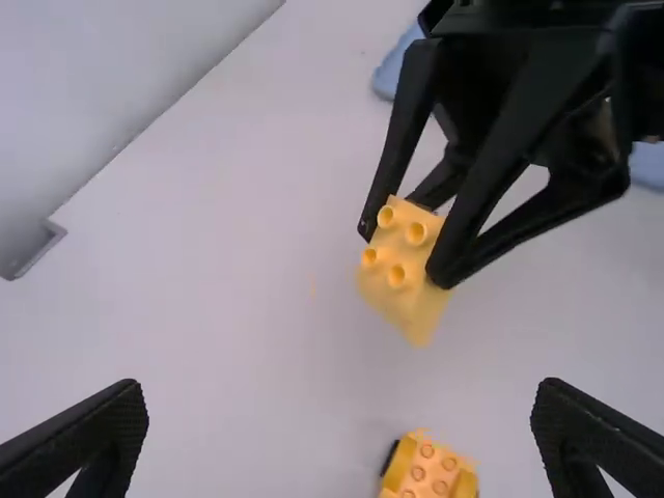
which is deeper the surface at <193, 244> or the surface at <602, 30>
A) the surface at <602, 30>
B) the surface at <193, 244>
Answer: B
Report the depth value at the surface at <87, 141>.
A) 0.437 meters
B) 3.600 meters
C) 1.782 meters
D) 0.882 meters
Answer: A
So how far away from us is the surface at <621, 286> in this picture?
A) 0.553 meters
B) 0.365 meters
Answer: B
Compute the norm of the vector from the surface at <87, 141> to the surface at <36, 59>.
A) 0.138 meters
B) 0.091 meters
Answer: B
